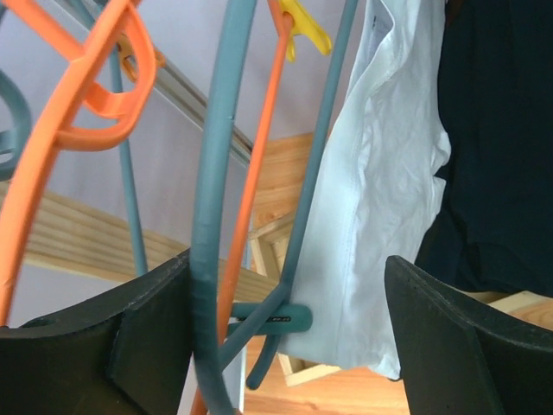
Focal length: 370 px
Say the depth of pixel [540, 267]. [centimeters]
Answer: 37.4 cm.
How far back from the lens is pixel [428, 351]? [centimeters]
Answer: 9.7 cm.
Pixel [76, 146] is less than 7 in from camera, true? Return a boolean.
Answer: True
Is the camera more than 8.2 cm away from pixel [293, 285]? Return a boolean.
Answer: True
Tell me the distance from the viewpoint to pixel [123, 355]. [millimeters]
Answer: 81 mm.
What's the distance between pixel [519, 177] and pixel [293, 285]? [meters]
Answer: 0.359 m.
